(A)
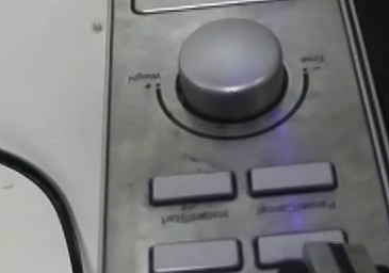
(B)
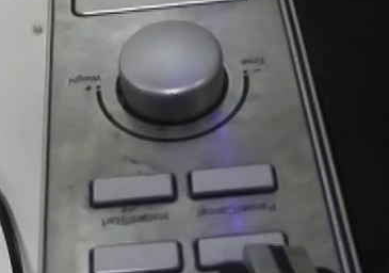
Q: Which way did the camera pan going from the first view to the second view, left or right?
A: right
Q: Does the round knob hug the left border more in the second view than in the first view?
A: yes
